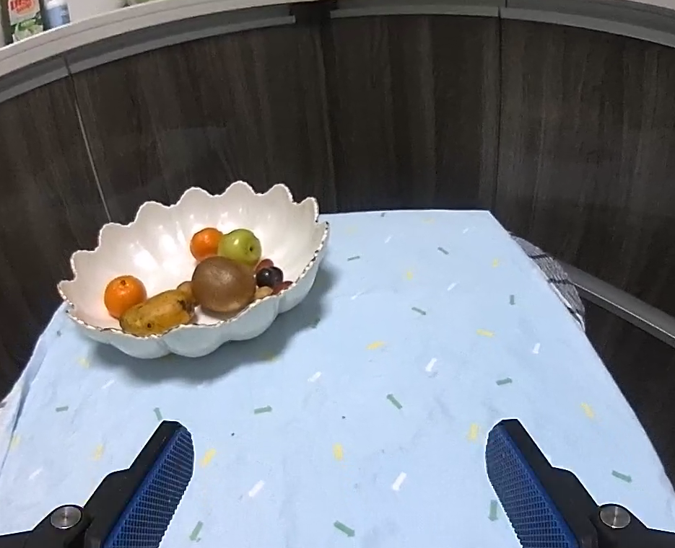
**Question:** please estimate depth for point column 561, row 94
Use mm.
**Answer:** 445 mm

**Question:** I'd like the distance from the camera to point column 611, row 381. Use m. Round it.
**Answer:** 0.30 m

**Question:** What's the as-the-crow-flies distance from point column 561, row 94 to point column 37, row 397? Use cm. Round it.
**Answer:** 65 cm

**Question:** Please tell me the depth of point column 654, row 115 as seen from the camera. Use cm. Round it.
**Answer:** 36 cm

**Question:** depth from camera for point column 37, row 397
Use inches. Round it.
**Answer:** 14 in

